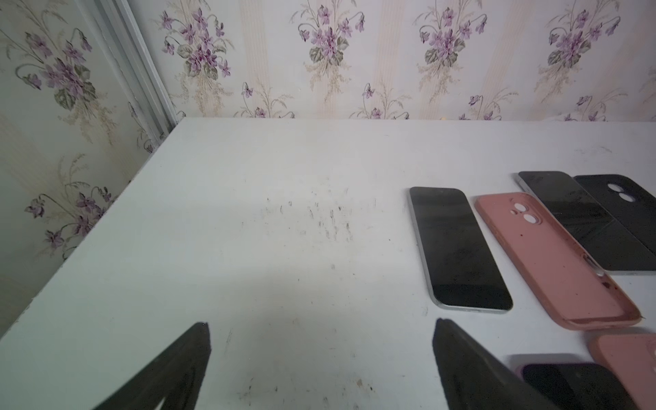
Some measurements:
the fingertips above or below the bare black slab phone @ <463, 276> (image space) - Below
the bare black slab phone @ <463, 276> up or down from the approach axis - Down
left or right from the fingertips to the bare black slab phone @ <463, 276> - Right
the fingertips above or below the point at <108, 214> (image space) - Below
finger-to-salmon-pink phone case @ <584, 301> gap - 27 cm
